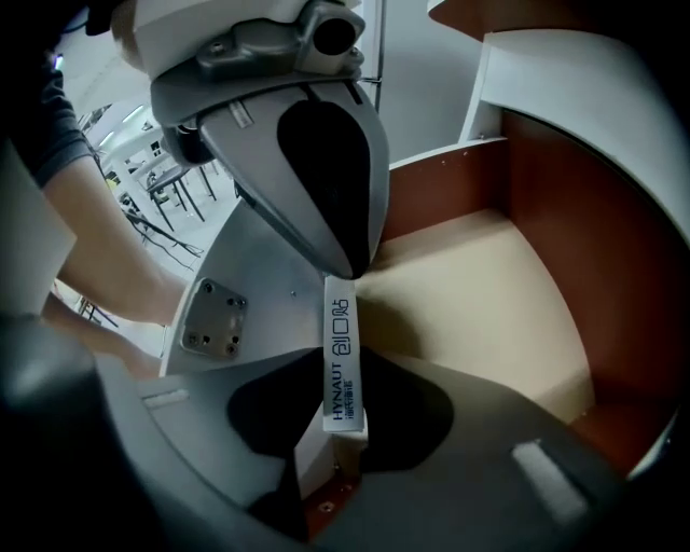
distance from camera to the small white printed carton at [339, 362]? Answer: Around 3.7in.
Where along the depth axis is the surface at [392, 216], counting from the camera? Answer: Around 7.8in.
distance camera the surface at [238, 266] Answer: Around 4.1in.
